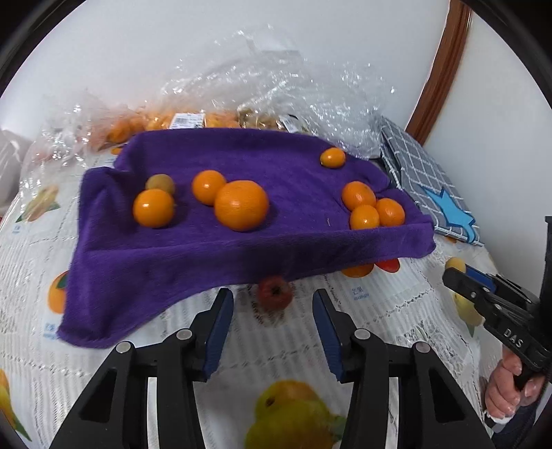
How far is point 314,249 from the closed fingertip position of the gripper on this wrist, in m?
0.042

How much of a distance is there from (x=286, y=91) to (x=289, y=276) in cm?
33.1

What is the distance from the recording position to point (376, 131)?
1.020 ft

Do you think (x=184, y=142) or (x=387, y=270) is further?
(x=184, y=142)

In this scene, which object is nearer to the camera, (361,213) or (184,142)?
(361,213)

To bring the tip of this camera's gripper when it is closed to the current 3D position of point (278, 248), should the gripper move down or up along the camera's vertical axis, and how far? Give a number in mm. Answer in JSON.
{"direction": "up", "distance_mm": 29}

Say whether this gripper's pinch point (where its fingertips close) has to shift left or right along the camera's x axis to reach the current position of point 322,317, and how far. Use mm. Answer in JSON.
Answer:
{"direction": "right", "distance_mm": 24}

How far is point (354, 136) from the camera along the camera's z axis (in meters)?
0.314

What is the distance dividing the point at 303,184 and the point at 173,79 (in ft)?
1.038

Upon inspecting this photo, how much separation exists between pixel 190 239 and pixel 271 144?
19.5 cm

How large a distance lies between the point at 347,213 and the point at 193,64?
1.232 ft

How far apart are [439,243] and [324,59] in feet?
1.410

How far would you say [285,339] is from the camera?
4.98 inches

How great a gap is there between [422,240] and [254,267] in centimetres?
19.2

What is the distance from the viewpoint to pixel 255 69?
30.7cm

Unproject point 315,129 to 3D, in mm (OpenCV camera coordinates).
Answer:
(66, -172, 299)

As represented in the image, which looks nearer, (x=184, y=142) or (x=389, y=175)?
(x=184, y=142)

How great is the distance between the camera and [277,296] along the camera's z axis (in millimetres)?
128

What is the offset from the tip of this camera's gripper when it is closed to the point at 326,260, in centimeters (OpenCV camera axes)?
(4.1, -1.9, 2.7)

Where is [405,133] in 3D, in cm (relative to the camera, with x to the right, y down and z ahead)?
(33.2, -26.4, 40.7)

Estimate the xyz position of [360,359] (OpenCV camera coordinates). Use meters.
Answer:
(0.033, 0.045, 0.066)

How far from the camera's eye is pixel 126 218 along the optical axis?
143 mm

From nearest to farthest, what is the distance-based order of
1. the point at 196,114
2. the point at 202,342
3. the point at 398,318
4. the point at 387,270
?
the point at 202,342
the point at 398,318
the point at 387,270
the point at 196,114

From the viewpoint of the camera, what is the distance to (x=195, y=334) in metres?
0.075

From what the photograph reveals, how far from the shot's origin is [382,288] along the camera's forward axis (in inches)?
6.78

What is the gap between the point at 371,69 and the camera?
0.692 ft

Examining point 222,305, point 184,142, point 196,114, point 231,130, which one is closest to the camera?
point 222,305
